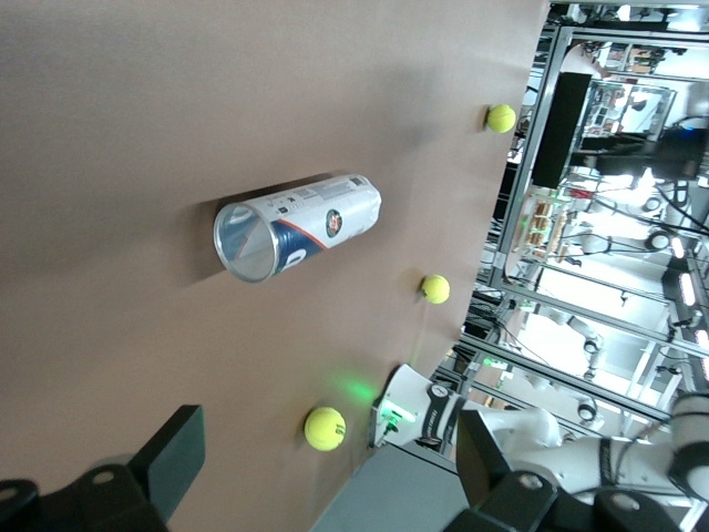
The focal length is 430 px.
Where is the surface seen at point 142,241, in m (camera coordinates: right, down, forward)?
(-0.170, -0.023, 0.338)

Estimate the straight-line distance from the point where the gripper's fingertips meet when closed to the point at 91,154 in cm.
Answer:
24.9

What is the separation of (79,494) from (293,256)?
310 mm

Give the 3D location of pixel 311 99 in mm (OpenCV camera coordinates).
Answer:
(-50, -187, 466)

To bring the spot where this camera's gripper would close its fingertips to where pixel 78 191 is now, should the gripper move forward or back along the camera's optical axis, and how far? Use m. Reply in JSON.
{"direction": "forward", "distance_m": 0.119}

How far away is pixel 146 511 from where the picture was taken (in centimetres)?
8.7

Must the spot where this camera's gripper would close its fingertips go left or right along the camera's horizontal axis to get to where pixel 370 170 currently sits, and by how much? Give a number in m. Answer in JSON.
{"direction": "right", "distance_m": 0.029}

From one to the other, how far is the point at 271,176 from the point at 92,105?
0.194 metres

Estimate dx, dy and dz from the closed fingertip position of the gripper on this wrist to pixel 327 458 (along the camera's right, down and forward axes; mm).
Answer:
(-50, 309, 683)

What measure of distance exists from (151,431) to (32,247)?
0.720ft

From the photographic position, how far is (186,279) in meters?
0.391

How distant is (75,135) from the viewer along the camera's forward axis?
0.892 ft

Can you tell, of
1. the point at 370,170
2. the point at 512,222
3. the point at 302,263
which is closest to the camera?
the point at 302,263

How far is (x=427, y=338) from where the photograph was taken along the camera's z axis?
123.8 cm

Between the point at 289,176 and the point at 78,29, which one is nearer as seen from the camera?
the point at 78,29

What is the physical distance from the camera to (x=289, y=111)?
1.443 feet

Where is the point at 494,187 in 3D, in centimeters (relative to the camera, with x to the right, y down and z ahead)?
(44.7, -27.1, 140.1)

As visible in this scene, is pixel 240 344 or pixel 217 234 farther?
pixel 240 344

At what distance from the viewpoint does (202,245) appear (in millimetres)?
395

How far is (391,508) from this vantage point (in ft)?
3.349

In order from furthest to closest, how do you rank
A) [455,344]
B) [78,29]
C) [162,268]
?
[455,344]
[162,268]
[78,29]

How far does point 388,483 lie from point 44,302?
97.9 centimetres

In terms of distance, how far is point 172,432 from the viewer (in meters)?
0.129

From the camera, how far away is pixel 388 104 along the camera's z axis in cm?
61.4

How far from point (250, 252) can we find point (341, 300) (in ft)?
0.963

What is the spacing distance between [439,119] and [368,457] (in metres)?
0.833

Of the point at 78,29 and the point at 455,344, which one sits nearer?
the point at 78,29
